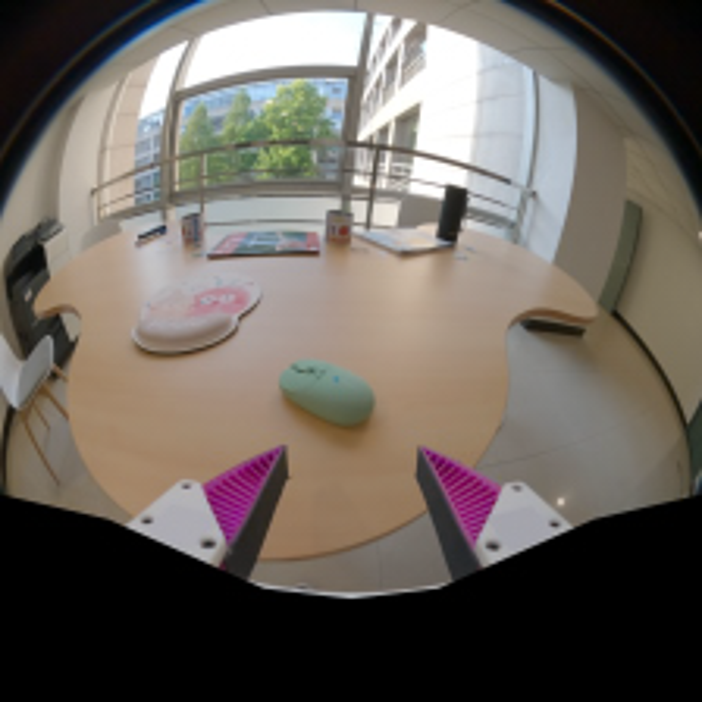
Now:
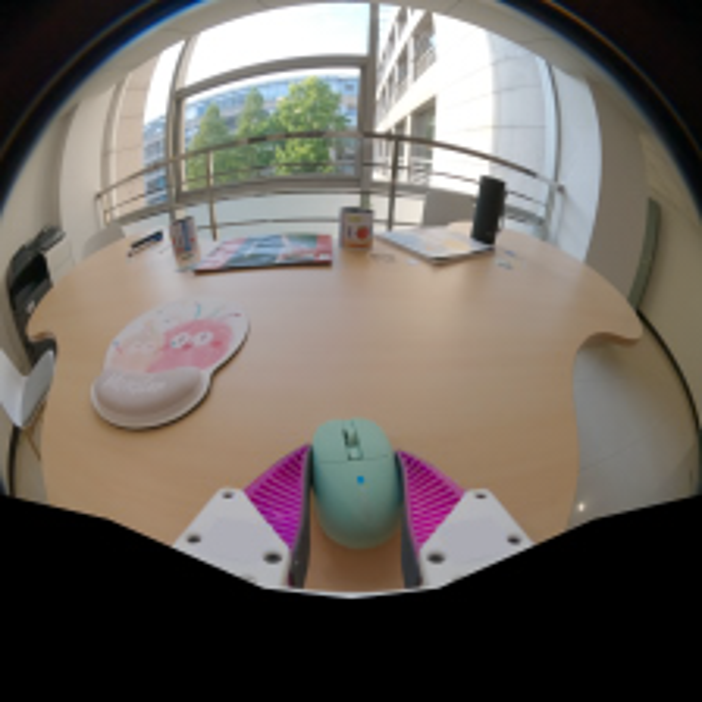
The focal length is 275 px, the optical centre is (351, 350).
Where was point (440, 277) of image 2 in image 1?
[405, 266]
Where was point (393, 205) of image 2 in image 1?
[371, 209]
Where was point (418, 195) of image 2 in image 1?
[395, 201]
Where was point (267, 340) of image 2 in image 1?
[276, 299]
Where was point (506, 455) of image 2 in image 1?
[444, 367]
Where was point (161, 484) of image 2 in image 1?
[202, 383]
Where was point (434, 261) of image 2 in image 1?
[400, 253]
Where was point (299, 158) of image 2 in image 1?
[282, 161]
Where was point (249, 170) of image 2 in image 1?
[236, 173]
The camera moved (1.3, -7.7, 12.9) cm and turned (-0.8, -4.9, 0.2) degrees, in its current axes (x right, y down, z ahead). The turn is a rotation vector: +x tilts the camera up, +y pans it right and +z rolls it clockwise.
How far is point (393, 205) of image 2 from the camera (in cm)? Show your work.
Same point in image 1: (371, 209)
Lens distortion: too large to triangulate
Depth ≈ 163.7 cm
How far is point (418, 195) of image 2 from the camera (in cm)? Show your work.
Same point in image 1: (395, 201)
Lens distortion: too large to triangulate
Depth ≈ 165.0 cm
